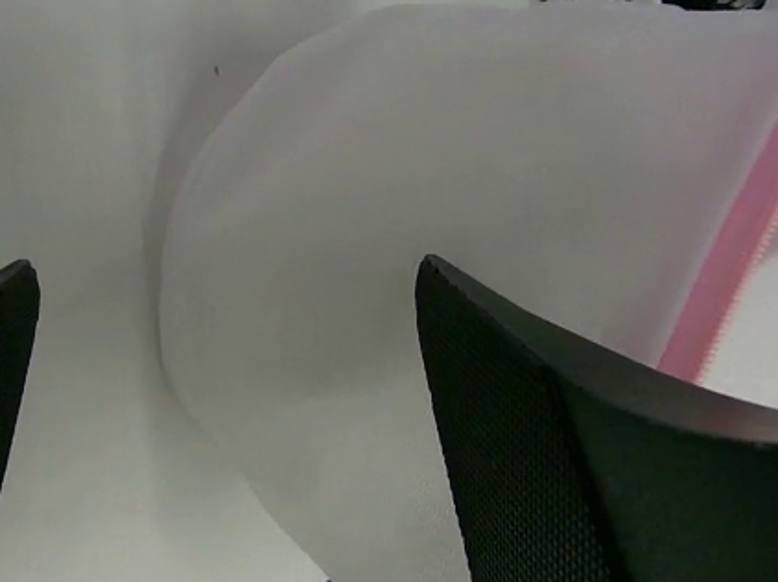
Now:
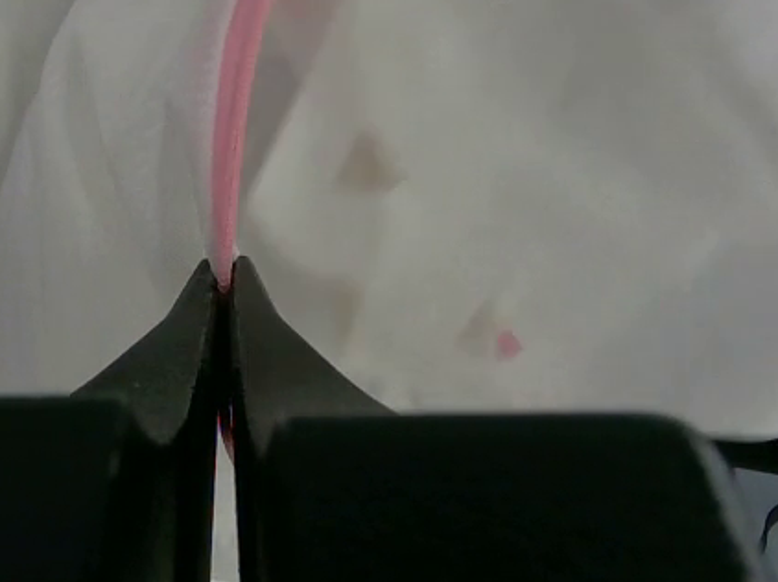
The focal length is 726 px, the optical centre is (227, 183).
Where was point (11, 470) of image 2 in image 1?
on the gripper
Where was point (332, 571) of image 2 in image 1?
on the gripper
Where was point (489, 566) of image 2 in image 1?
on the gripper
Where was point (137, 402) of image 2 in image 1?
on the gripper
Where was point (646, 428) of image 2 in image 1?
on the gripper
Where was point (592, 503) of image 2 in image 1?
on the gripper
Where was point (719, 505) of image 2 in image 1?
on the gripper
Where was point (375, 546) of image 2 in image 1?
on the gripper
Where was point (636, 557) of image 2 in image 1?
on the gripper
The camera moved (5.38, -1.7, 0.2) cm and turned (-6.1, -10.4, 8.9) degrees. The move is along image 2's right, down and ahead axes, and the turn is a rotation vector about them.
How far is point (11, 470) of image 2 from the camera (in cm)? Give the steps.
In image 1: it moves with the camera, so can't triangulate
Depth by eye ~ 3.3 cm
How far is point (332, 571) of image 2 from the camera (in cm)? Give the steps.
In image 1: it moves with the camera, so can't triangulate
Depth by eye ~ 3.0 cm
